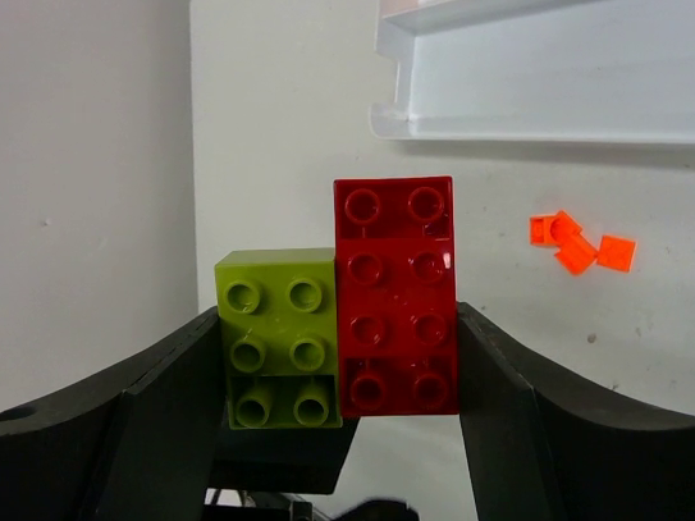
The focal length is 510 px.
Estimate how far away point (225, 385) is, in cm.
13.4
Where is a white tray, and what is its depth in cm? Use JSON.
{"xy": [575, 40], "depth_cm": 26.4}
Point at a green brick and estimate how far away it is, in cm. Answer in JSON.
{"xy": [275, 293], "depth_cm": 13.0}
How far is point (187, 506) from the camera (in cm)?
10.6
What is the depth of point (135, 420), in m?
0.08
